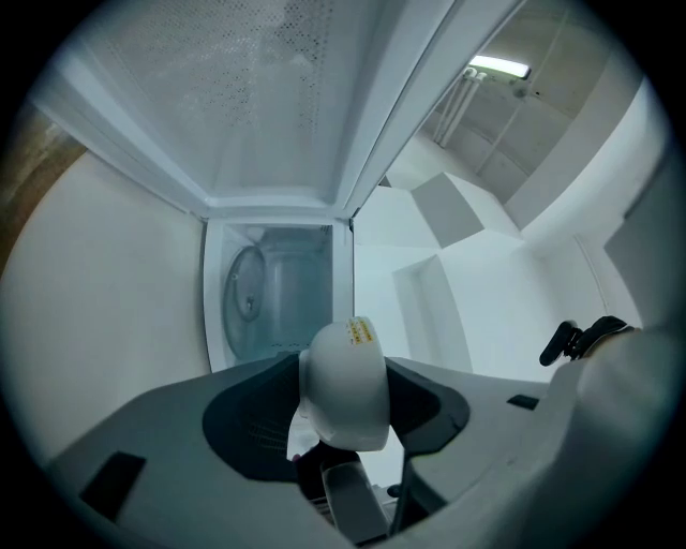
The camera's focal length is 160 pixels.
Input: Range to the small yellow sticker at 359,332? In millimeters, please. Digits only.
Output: 100
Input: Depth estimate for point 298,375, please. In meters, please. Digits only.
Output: 0.095
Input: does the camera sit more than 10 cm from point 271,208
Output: yes
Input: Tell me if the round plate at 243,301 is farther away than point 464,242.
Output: no
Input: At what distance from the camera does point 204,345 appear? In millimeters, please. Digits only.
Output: 208
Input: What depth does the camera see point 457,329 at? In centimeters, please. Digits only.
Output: 50.1
